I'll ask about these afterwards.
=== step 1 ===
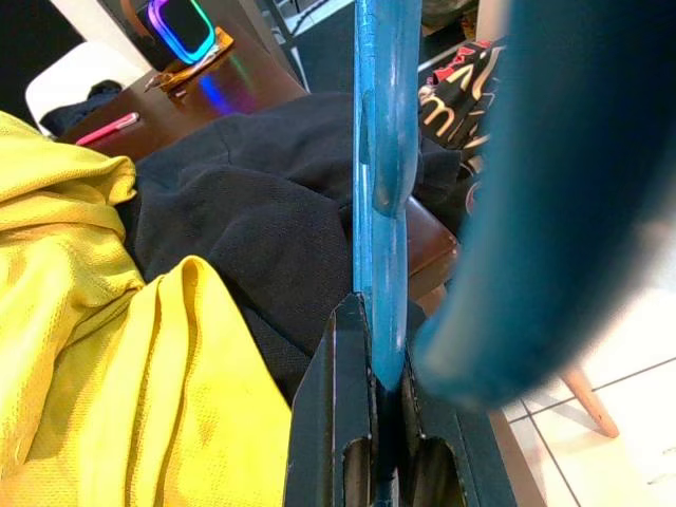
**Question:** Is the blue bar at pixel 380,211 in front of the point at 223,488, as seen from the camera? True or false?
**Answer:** true

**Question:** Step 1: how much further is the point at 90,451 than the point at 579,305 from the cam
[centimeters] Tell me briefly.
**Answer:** About 8 cm.

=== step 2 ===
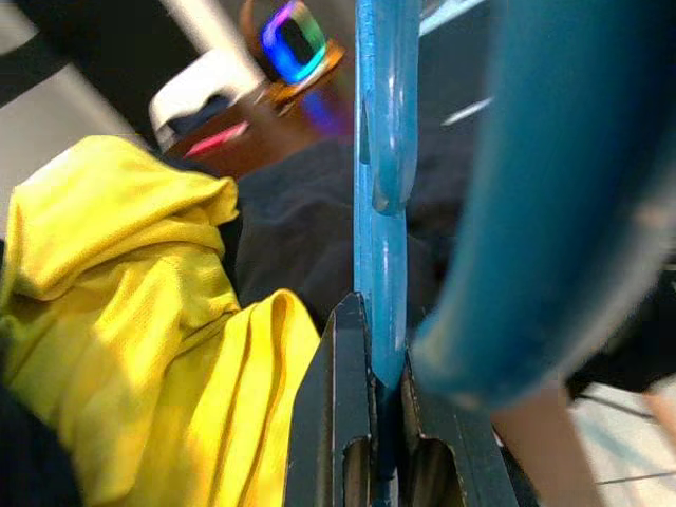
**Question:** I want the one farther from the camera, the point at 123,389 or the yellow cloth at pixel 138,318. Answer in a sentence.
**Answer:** I think the yellow cloth at pixel 138,318.

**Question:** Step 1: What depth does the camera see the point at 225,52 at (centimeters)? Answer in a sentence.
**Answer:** I'd say 62 cm.

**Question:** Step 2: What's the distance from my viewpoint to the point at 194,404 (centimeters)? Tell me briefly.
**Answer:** Close to 19 cm.

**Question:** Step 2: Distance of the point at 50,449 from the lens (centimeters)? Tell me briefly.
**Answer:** Roughly 17 cm from the viewpoint.

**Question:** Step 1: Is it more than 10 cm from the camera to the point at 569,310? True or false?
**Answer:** false

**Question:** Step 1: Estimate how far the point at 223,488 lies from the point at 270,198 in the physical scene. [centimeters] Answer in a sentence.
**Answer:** They're about 13 cm apart.

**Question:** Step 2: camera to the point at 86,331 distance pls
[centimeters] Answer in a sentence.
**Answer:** It's roughly 21 cm from the lens.

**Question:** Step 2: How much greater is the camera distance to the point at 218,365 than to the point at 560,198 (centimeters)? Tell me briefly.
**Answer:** Just about 15 cm.

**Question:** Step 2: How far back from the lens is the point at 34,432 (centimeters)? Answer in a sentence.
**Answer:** It's roughly 17 cm from the lens.

